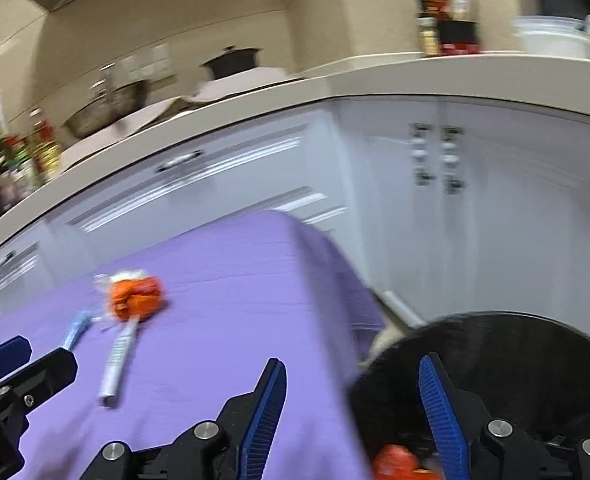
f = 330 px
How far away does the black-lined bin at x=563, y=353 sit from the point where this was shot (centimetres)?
22.4 cm

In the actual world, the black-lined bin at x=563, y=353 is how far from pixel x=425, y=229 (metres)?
0.448 m

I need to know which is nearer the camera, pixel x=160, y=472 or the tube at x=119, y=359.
pixel x=160, y=472

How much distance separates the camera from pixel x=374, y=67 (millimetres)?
564 mm

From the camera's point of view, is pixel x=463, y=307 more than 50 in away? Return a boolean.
false

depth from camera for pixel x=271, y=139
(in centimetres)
81.9 cm

